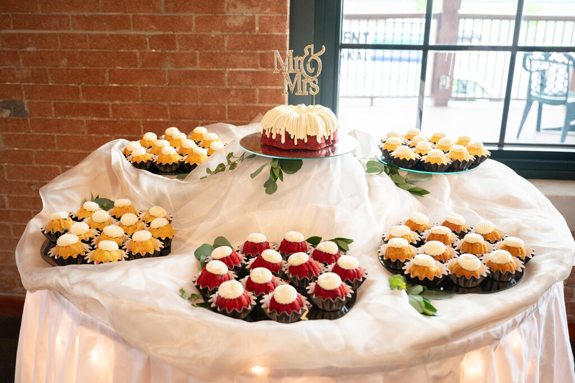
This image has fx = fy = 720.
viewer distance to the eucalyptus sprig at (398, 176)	192cm
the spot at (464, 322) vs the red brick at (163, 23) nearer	The spot at (464, 322)
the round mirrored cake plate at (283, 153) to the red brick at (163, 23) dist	88cm
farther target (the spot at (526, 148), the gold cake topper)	The spot at (526, 148)
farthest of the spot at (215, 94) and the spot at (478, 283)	The spot at (215, 94)
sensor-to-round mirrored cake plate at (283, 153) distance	176cm
